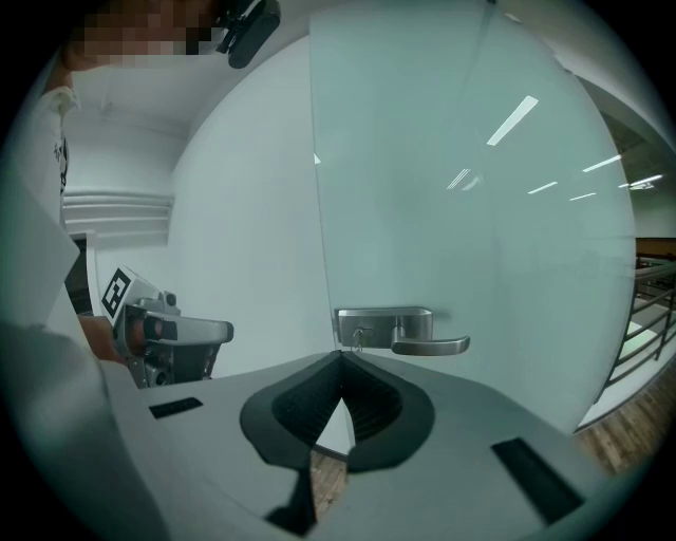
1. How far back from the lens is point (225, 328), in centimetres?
About 17 centimetres.
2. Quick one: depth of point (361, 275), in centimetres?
Point (361, 275) sits about 29 centimetres away.
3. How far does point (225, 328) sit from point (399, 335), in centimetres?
Looks like 26 centimetres.
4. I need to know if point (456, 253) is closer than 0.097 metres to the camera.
no
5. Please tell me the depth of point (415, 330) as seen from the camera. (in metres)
Maybe 0.26 metres.
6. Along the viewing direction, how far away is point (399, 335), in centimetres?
The depth is 25 centimetres.
